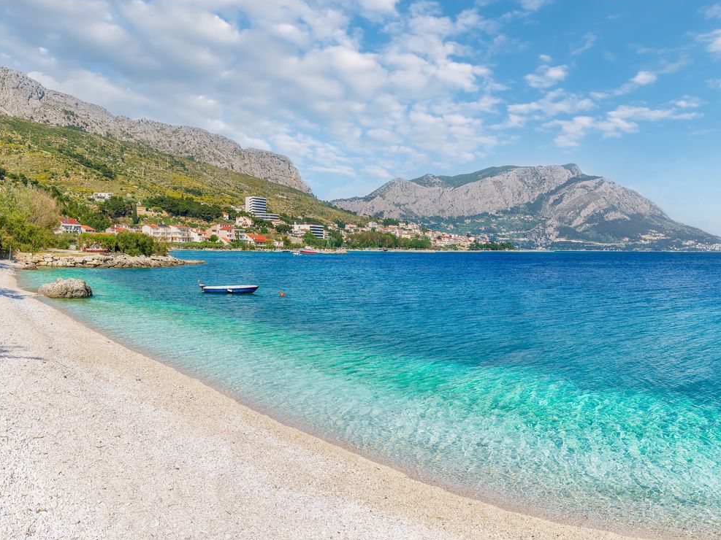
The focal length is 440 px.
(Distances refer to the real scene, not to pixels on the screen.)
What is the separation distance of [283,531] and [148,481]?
342 centimetres

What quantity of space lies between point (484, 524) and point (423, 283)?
5885 centimetres

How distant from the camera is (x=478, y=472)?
449 inches

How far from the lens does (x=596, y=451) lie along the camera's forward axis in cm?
1251

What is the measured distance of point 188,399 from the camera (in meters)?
15.9

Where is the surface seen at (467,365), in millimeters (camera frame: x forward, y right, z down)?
(21677, 5424, 4787)

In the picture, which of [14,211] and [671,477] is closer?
[671,477]

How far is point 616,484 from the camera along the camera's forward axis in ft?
35.2

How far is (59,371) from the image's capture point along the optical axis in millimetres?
17081

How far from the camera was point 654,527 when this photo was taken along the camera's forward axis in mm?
9002

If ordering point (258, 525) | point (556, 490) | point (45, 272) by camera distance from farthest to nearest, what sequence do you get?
point (45, 272)
point (556, 490)
point (258, 525)

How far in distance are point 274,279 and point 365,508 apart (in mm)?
62420

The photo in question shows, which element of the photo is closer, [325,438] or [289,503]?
[289,503]

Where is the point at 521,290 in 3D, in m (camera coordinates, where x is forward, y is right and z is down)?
(57.54, 21.77, 2.86)

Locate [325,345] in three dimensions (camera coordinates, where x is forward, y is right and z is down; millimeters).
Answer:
(25559, -1919, 4368)

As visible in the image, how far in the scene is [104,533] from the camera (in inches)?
307

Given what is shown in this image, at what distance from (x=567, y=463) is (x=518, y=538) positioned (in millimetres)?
4128

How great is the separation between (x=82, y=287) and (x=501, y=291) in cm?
4574

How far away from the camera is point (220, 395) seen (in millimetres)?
16978

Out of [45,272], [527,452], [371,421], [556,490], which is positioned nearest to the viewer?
[556,490]

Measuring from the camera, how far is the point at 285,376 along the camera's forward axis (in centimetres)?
1963

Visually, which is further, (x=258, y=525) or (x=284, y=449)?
(x=284, y=449)

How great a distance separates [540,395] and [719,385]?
8.87 meters
